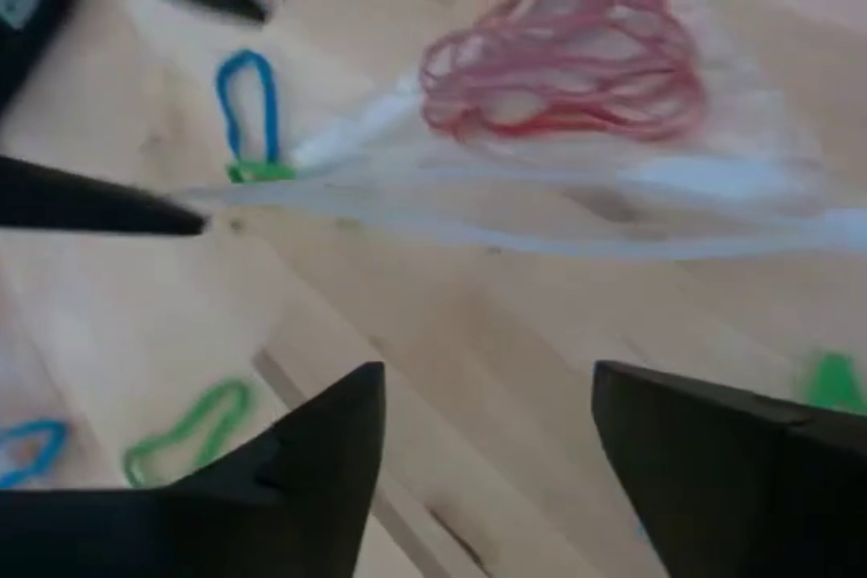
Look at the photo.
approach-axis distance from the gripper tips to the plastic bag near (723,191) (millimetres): 68
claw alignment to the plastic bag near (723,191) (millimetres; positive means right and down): (79, -28)
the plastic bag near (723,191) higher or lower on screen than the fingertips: higher
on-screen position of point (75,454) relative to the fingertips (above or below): below
